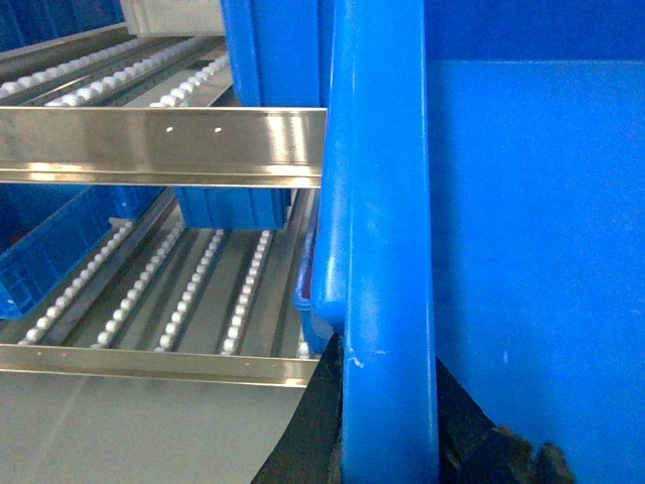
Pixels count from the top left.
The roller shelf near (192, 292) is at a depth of one hundred four centimetres.
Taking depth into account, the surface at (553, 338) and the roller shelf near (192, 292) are ninety-five centimetres apart.
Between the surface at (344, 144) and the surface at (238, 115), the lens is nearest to the surface at (344, 144).
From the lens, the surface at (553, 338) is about twenty-two centimetres away.
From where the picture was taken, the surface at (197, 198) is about one hundred seventeen centimetres away.
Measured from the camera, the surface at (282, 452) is six centimetres away.
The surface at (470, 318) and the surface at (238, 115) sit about thirty-two centimetres from each other.
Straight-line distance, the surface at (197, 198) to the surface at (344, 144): one hundred seventeen centimetres.
